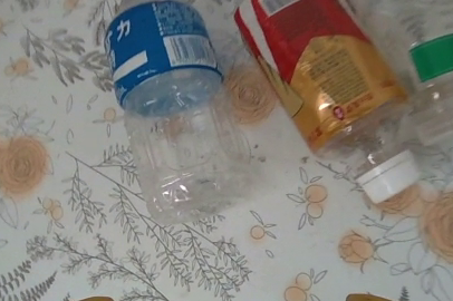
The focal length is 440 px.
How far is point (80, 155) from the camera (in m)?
0.31
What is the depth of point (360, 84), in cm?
21.3
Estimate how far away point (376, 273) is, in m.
0.25
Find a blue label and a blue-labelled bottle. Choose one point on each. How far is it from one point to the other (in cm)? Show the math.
Blue label: pixel (157, 36), depth ≈ 23.8 cm
Blue-labelled bottle: pixel (188, 144), depth ≈ 28.2 cm
Offset across the image ≈ 5.9 cm
Depth offset = 28.2 − 23.8 = 4.4 cm
Straight-line distance = √(offset across the image² + depth offset²) = √(5.9² + 4.4²) = 7.4 cm
